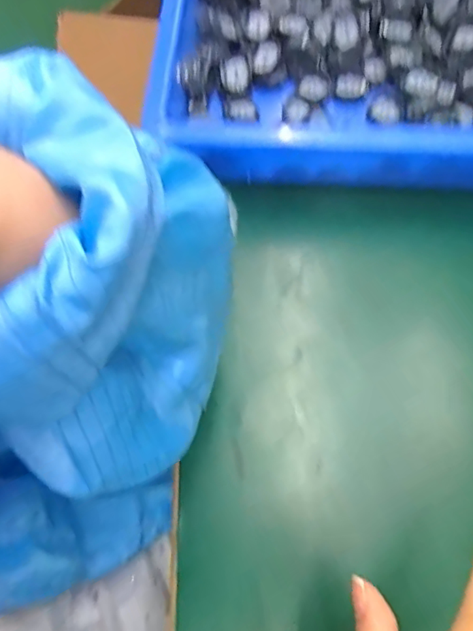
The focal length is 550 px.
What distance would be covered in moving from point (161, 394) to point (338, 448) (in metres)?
0.187

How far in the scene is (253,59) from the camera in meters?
0.435

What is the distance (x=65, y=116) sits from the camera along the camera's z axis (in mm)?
132

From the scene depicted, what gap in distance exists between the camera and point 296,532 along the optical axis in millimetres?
359

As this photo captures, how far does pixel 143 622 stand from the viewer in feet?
1.268

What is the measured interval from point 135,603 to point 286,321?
8.77 inches

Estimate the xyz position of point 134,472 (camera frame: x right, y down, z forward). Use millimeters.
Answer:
(-38, 58, 207)

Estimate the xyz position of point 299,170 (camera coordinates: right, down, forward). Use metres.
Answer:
(0.047, -0.109, 0.404)

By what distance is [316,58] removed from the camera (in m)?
0.437

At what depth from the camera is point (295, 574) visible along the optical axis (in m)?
0.352

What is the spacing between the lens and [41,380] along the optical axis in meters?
0.129

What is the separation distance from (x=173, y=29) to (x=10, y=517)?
0.333 m

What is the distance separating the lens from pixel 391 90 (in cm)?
42.9

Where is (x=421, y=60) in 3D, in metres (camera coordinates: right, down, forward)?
(0.145, -0.202, 0.421)

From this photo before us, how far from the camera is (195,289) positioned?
215 millimetres
